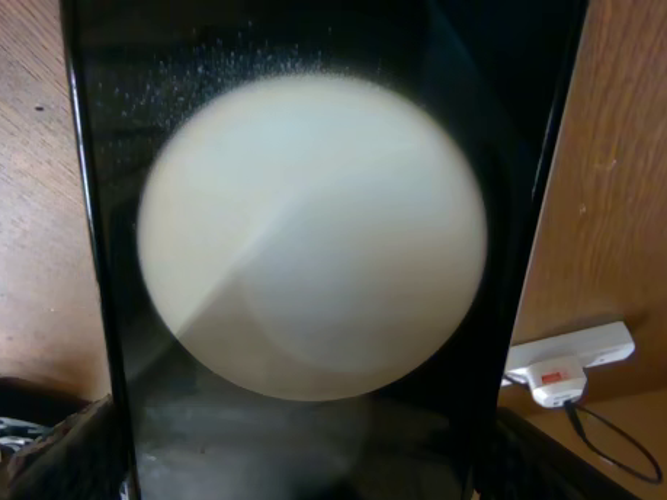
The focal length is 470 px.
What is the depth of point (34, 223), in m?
0.242
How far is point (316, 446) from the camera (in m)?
0.092
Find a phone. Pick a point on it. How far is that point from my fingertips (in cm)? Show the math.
Where the fingertips would meet: pixel (305, 429), depth ≈ 9.5 cm
Phone: pixel (246, 455), depth ≈ 9.4 cm
Ahead = object depth − fingertip depth = 9.4 − 9.5 = -0.1 cm
Right of the fingertips ≈ -1.2 cm
Down from the fingertips ≈ 0.5 cm
Total distance = √(ahead² + right² + down²) = √((-0.1)² + (-1.2)² + 0.5²) = 1.3 cm
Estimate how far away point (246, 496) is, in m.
0.098
